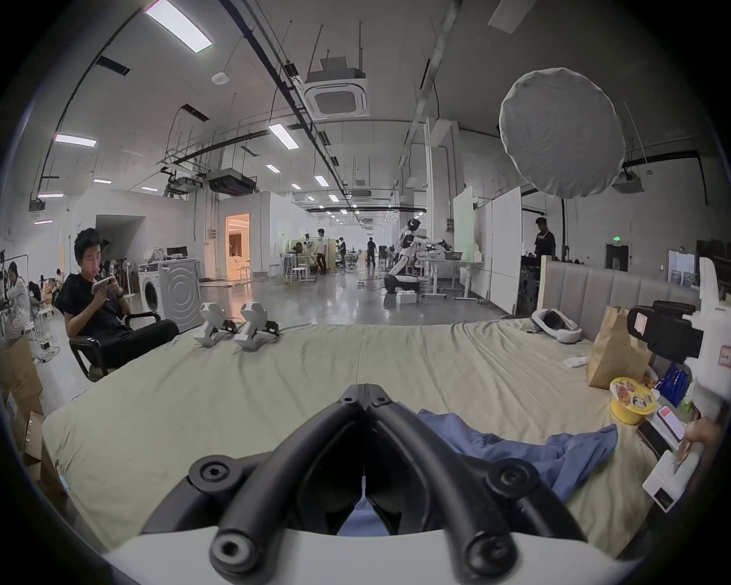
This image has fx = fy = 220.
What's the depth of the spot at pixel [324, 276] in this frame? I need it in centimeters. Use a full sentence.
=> Along the camera's viewing axis, the spot at pixel [324, 276] is 648.6 cm out.
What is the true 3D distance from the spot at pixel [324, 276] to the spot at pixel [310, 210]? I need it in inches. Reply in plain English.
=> Straight-line distance, the spot at pixel [324, 276] to the spot at pixel [310, 210]: 101.9 in.
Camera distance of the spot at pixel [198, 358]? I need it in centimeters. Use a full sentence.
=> Along the camera's viewing axis, the spot at pixel [198, 358] is 62.4 cm out.
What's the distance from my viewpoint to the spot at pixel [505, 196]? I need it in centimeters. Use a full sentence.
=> The spot at pixel [505, 196] lies at roughly 254.0 cm from the camera.
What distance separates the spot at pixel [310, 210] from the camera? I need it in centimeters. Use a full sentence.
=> The camera sees the spot at pixel [310, 210] at a depth of 711.1 cm.
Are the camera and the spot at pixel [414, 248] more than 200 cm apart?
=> yep
